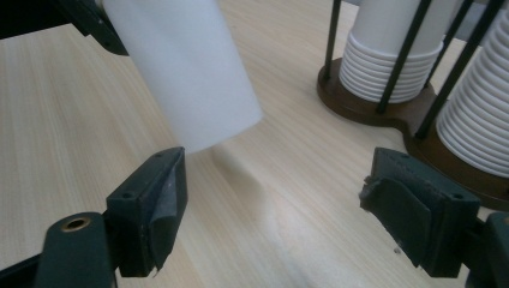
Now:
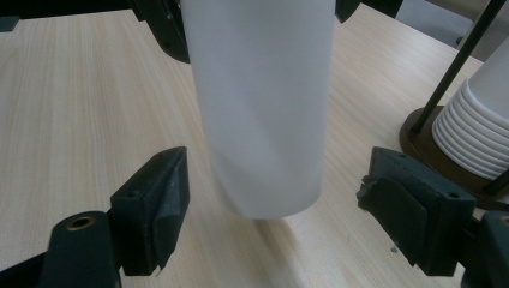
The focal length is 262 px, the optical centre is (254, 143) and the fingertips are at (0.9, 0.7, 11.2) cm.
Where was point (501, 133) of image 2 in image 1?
[379, 64]
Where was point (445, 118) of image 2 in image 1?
[343, 62]
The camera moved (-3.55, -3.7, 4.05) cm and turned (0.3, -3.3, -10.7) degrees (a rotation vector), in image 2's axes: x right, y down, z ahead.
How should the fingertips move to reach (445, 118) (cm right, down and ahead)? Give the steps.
Same point in image 1: (343, 62)
Lens distortion: small
Corrected for the turn = (343, 62) rotated by (-0.3, 3.3, 10.7) degrees = (374, 81)
Parallax in x = 374 − 445 = -71 px
Pixels from centre = 374 − 254 = 120 px
Depth = (focal length × move right − pixels from centre × move ahead) ÷ parallax = (262 × (-3.55) − 120 × 4.05) ÷ (-71) = (-930.1 − 486) ÷ (-71) = -1416.1 ÷ (-71) = 19.9 cm
Right of the camera ≈ 14.7 cm
Down from the camera ≈ -2.0 cm
From the fingertips = (right, down, depth) − fingertips = (14.7, -2.0, 19.9) − (0.9, 0.7, 11.2) = (13.8, -2.7, 8.7) cm
Between the fingers? no
